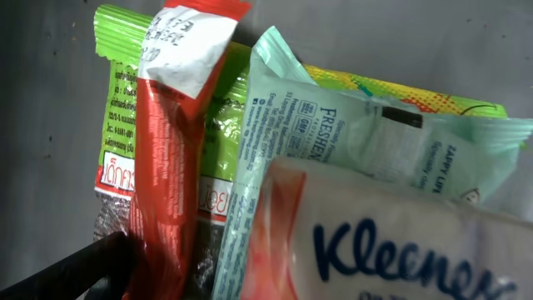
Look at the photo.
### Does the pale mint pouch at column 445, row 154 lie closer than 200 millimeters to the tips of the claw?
yes

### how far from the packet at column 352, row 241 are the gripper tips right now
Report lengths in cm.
Around 5.0 centimeters, I'd say.

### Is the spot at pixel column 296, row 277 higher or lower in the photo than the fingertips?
The spot at pixel column 296, row 277 is lower in the photo.

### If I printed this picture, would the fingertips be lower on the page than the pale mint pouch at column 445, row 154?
Yes.

